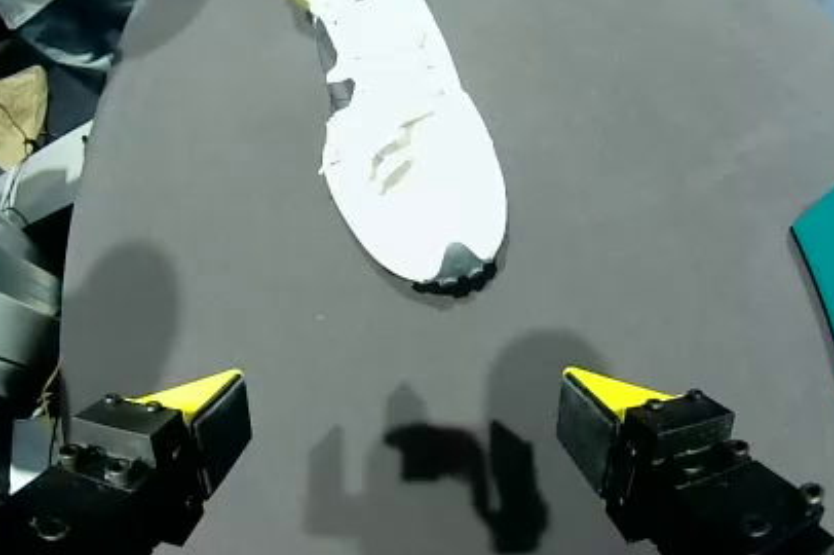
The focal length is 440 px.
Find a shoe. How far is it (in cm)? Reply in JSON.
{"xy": [409, 169], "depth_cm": 24.4}
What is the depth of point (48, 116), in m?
1.25
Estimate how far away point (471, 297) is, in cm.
26.2
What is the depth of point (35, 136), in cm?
111.9
